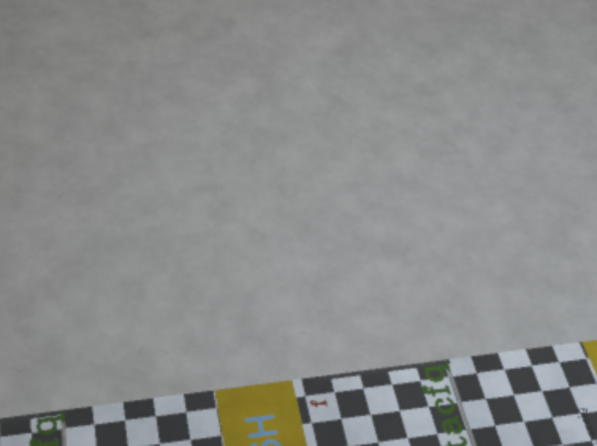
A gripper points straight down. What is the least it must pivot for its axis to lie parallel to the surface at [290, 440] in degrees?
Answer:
About 90°.
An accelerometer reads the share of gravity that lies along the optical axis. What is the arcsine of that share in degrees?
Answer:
About 51°.
